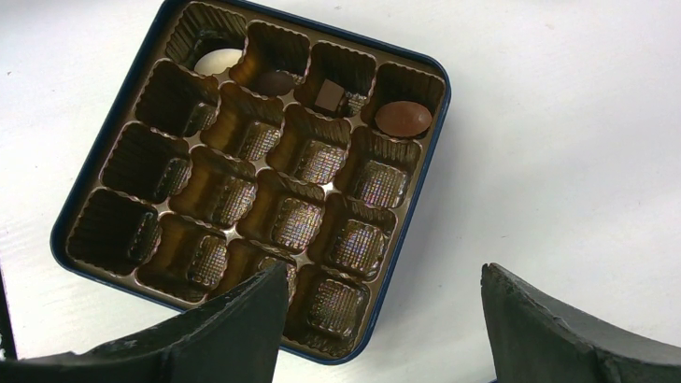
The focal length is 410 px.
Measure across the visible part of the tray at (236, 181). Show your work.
Real size ≈ 18.4 cm
Opposite edges: (109, 113), (408, 222)
Size in the image = √((408 - 109)² + (222 - 113)²) = 318 px
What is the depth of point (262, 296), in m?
0.118
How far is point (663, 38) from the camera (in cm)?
29.8
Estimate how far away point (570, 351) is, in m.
0.077
